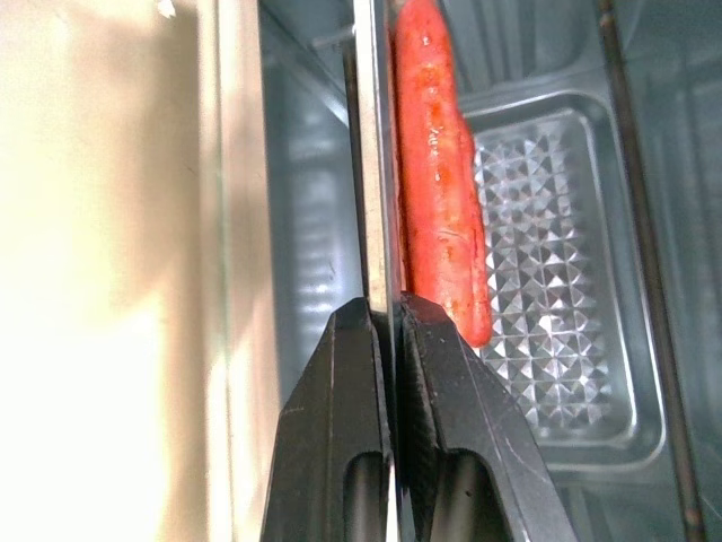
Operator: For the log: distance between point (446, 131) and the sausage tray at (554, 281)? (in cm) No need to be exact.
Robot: ~27 cm
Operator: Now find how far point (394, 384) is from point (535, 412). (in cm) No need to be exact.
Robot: ~29 cm
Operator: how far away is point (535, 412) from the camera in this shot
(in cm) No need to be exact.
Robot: ~33 cm
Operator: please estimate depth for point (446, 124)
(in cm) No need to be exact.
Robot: ~11 cm
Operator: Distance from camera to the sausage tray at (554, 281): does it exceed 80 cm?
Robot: no
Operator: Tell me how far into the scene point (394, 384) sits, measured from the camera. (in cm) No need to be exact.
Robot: ~8 cm
